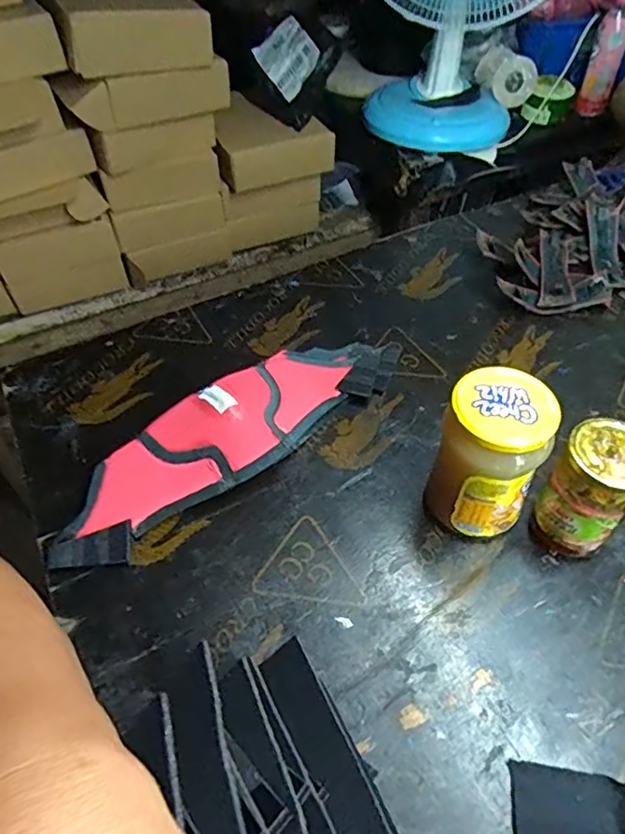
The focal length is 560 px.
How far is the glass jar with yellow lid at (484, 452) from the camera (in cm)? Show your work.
Endpoints: (519, 369), (465, 536)
Actual size ~ 13.7 cm
Size in the image = sqrt((519 - 465)**2 + (536 - 369)**2) = 176 px
Distance = focal length * actual size / size in the image = 560 * 13.7 / 176 = 43.6 cm
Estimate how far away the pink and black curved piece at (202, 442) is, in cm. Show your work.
Endpoints: (50, 569), (390, 343)
Actual size ~ 37.5 cm
Size in the image = sqrt((390 - 50)**2 + (569 - 343)**2) = 408 px
Distance = focal length * actual size / size in the image = 560 * 37.5 / 408 = 51.5 cm
